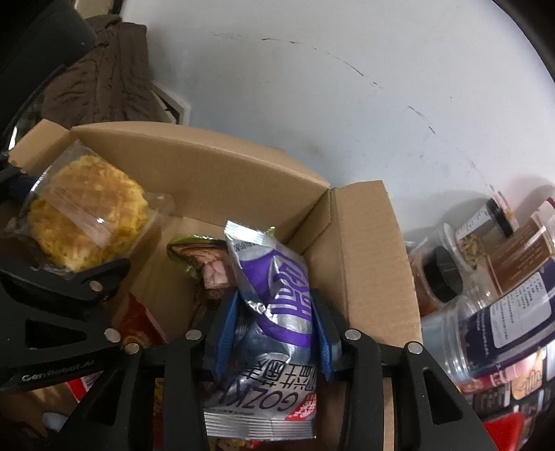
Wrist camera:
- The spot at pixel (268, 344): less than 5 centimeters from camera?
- no
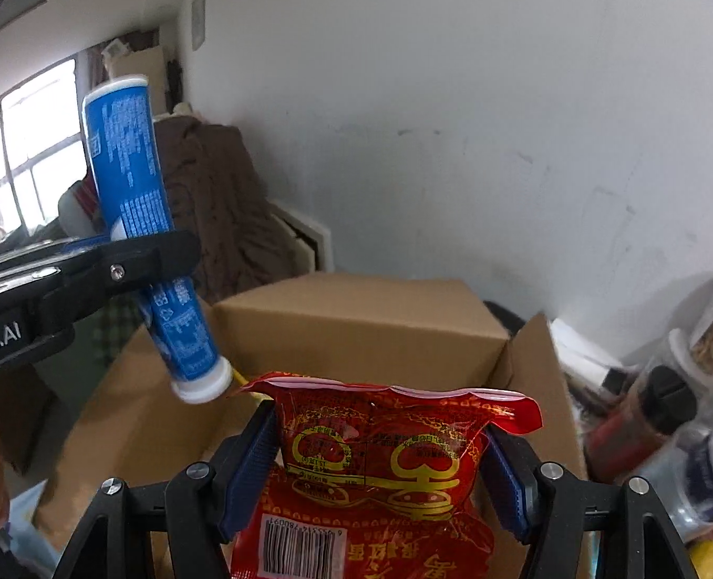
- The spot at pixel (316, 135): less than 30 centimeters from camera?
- no
